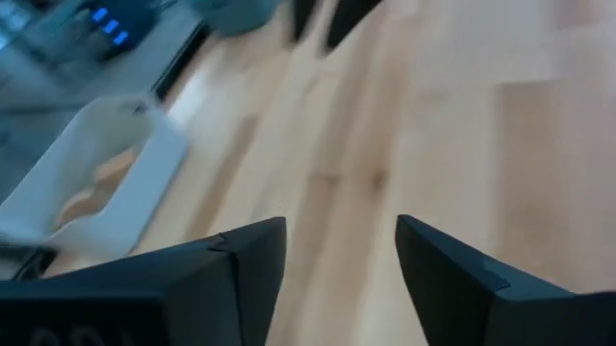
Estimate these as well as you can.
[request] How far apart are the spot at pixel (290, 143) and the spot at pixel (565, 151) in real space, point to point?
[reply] Roughly 26.2 cm
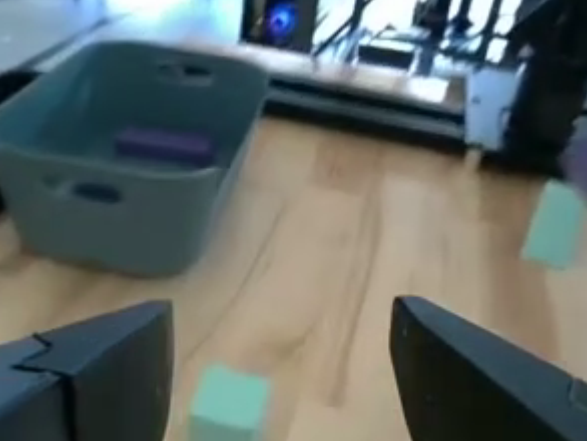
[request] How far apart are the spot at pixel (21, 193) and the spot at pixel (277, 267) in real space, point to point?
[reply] Roughly 16.1 cm
